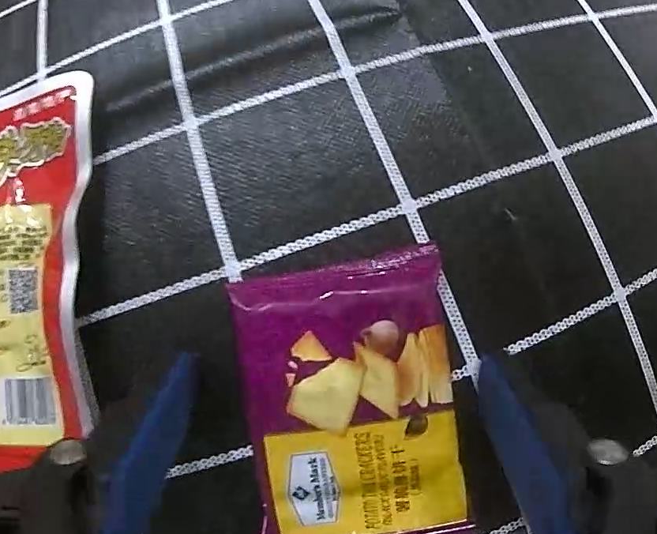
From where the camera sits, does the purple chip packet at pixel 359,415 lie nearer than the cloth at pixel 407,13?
Yes.
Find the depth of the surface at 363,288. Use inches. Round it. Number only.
4
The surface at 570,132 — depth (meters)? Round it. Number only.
0.13
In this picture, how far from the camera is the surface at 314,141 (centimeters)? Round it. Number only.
13
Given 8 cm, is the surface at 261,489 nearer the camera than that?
No.
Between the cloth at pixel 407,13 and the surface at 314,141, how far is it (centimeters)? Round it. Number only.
6
